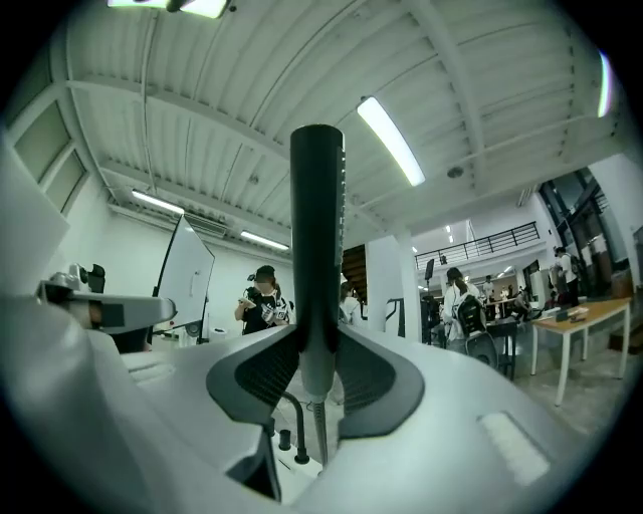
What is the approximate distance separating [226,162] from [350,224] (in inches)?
98.29

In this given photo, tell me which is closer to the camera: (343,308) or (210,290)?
(343,308)

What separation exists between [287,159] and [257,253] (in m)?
2.998

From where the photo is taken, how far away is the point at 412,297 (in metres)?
2.152

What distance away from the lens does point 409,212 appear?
2543mm

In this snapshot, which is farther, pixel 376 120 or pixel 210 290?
pixel 210 290

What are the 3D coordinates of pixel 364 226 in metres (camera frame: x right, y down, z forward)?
(0.987, -0.560, 3.214)

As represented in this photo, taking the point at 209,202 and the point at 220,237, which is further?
the point at 220,237

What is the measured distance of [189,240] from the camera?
1.089 metres

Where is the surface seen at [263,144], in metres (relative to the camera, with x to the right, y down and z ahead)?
(-0.590, -1.153, 1.367)

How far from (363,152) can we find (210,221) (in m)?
3.260

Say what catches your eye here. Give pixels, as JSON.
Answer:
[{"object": "handle", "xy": [317, 241]}]

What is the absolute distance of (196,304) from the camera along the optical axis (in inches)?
53.89

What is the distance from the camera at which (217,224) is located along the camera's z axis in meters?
3.031

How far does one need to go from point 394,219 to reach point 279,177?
2.222 metres

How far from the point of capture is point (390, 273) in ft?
10.625

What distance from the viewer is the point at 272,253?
4303 mm

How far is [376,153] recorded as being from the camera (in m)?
1.575
